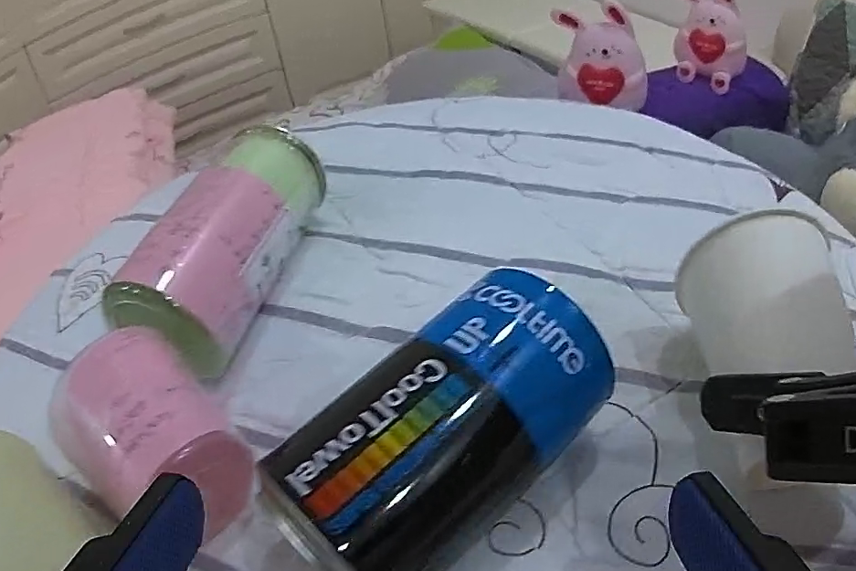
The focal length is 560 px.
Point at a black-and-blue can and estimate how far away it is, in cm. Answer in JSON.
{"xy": [446, 437], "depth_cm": 15.0}
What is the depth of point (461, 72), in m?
1.11
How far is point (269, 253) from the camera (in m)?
0.26
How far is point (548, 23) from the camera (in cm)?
123.1
